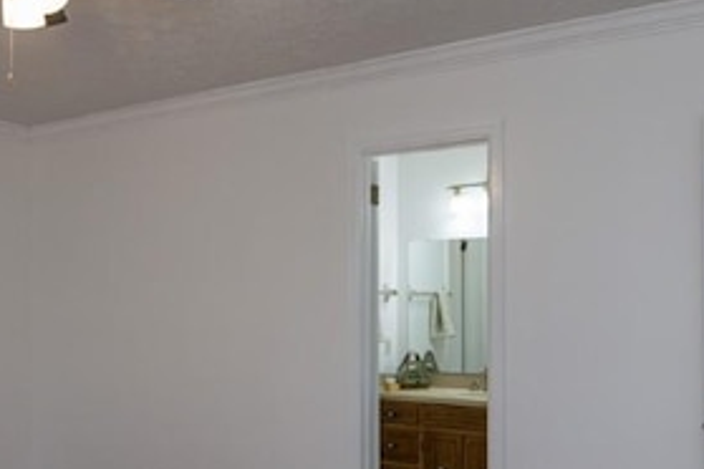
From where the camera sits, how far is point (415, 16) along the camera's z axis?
3.32 metres

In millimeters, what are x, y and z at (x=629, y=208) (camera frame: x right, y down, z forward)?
(1048, -86, 3408)

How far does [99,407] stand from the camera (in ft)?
15.1

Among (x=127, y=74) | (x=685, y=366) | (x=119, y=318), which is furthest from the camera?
(x=119, y=318)

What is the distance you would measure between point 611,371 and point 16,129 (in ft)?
11.9

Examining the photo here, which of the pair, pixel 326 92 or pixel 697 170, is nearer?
pixel 697 170

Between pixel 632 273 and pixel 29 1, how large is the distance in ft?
8.01

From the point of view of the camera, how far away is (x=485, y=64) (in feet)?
12.2

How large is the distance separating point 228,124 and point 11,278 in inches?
68.4

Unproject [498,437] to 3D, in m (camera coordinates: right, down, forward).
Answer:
(0.61, 0.88, 3.55)

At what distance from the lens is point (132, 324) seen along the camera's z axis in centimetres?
453

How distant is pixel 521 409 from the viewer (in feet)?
11.5

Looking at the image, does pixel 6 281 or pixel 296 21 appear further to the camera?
pixel 6 281

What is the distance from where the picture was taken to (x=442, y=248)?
5.77 meters

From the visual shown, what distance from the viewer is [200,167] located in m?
4.37

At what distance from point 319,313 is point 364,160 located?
0.77 meters

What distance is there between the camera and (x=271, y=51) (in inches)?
144

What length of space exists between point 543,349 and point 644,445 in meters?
0.52

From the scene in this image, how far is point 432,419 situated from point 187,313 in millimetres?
1708

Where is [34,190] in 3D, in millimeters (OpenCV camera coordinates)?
(-2024, -286, 4954)

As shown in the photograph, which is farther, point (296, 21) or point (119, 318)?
point (119, 318)

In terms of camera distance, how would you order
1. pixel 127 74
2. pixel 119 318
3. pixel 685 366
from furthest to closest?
pixel 119 318
pixel 127 74
pixel 685 366

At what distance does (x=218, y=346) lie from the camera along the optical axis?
4248mm
